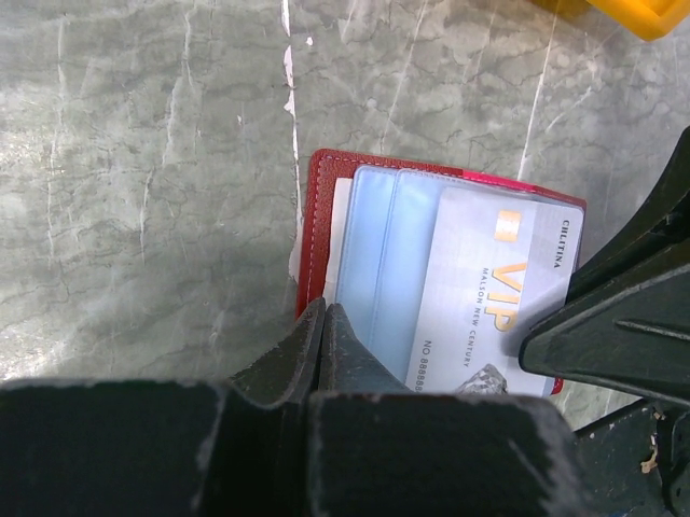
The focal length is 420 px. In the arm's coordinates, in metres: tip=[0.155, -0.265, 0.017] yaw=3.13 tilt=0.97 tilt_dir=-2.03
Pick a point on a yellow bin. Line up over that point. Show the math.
Yellow bin: at (650, 18)
Where the gripper would land: (316, 308)
Offset right in the picture ≈ 0.151 m
Offset up in the picture ≈ 0.129 m
Picture right, in the arm's axes = (cos(yaw), sin(yaw)) = (cos(3.13), sin(3.13)) = (-1.000, 0.012)
Picture up, in the arm's axes = (-sin(yaw), cos(yaw)) = (-0.012, -1.000)
Move = offset right * picture right + offset up * picture up = 0.151 * (-1.000, 0.012) + 0.129 * (-0.012, -1.000) = (-0.153, -0.127) m
New position = tip + move = (0.155, -0.265) + (-0.153, -0.127) = (0.002, -0.392) m
Distance to move = sqrt((-0.153)^2 + (-0.127)^2) = 0.199 m
Lined up to begin with (within 0.02 m)? 0.199 >= 0.02, so no
